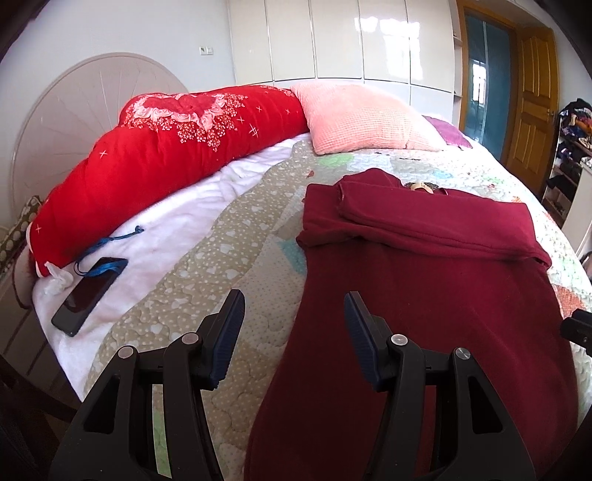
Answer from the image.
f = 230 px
camera depth of the spot at [308, 431]: 11.1 centimeters
the spot at [281, 408] observed depth: 12.6 centimeters
line length the spot at [281, 408] to the spot at [308, 431]: 2.5 centimeters
camera-to-spot at [273, 318] distance: 19.5 centimeters
closer: the spot at [258, 368] or the spot at [166, 359]: The spot at [166, 359]
the spot at [170, 262] camera range: 27.6 centimeters
straight-line distance the spot at [387, 225] to the spot at [170, 262]: 28.0 centimeters
